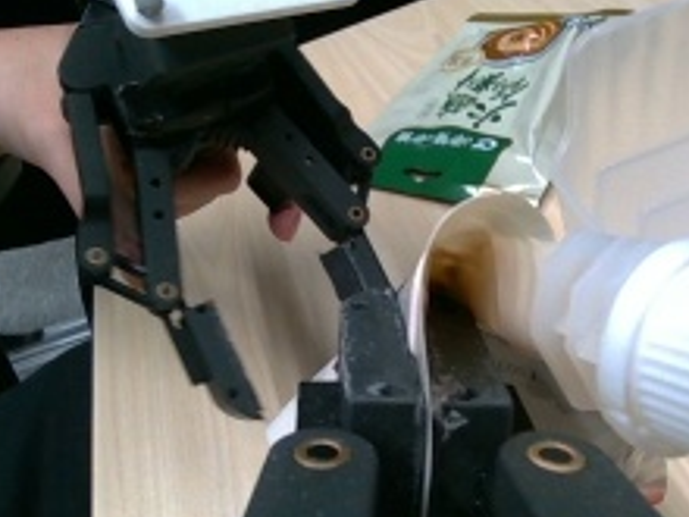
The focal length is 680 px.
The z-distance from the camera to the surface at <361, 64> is 483 millimetres.
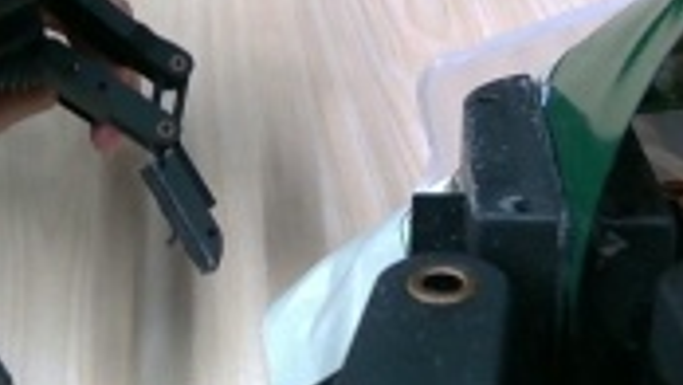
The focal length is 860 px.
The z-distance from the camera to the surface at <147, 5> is 449 millimetres.
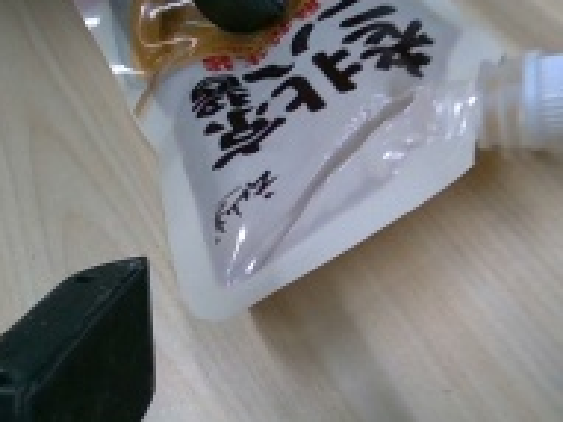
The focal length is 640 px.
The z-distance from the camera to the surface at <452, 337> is 128 millimetres.
